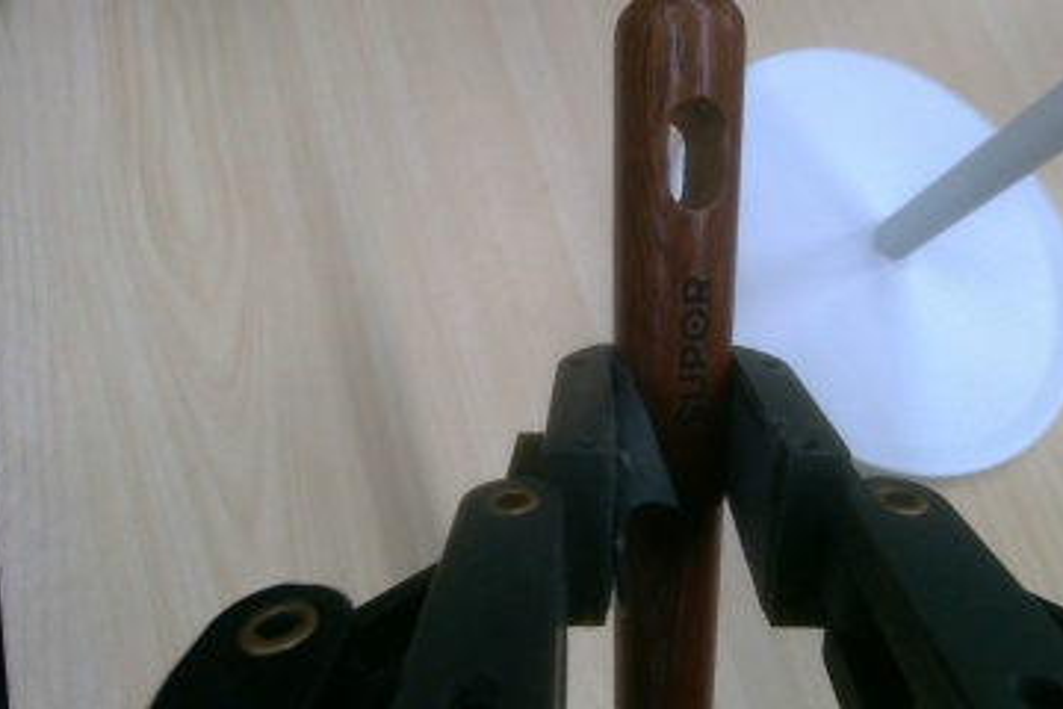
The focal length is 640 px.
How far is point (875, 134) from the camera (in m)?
0.29
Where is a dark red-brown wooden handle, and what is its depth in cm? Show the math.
Location: (677, 223)
Edge pixels: (618, 354), (730, 354)
Size in the image = 730 − 618 = 112 px
Physical size ≈ 1.6 cm
Distance = focal length × physical size ÷ size in the image = 640 × 1.6 ÷ 112 = 9.1 cm
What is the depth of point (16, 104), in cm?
21.3
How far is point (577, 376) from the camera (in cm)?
9.1
